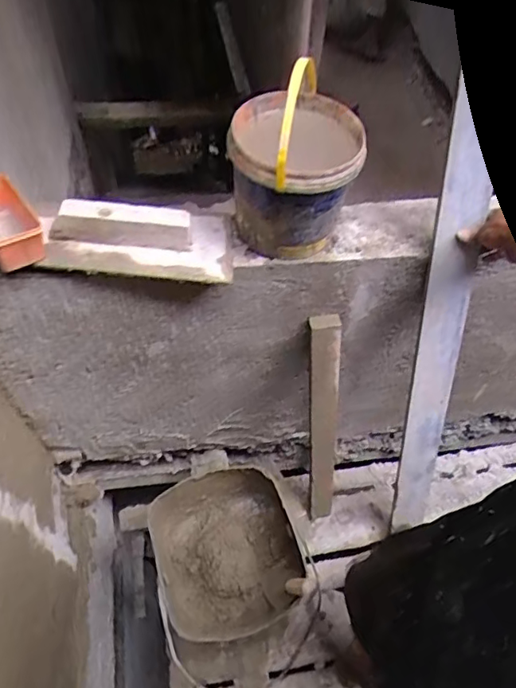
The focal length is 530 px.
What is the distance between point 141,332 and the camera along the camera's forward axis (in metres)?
0.980

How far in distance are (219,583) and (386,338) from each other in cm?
67.7

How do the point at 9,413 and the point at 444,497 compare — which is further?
the point at 444,497

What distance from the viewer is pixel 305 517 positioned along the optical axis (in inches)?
54.64

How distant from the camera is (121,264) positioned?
0.832 meters

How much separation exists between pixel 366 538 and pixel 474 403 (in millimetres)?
472

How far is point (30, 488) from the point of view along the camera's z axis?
52.47 inches

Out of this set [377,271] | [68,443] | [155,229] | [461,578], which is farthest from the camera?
[68,443]

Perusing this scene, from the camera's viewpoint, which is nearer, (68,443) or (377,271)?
(377,271)

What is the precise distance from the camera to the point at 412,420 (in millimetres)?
1112

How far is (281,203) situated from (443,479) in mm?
996

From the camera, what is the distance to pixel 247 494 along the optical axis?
132.6 centimetres

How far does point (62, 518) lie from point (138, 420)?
0.459 metres

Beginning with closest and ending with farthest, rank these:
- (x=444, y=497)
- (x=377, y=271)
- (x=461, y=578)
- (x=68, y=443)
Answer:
(x=461, y=578) → (x=377, y=271) → (x=68, y=443) → (x=444, y=497)

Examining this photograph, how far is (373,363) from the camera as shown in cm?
121.6

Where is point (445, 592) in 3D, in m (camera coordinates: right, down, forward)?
(0.122, 0.162, 0.342)

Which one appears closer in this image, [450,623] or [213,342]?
[450,623]

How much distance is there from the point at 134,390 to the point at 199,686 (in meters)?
0.673

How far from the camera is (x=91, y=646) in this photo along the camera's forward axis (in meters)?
1.465

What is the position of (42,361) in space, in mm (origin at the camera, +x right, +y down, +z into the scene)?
(-408, 32, 997)

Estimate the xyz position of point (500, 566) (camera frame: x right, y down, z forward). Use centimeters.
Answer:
(13.6, 12.5, 29.5)

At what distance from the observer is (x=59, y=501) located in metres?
1.454

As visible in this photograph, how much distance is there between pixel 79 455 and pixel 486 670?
4.075 feet
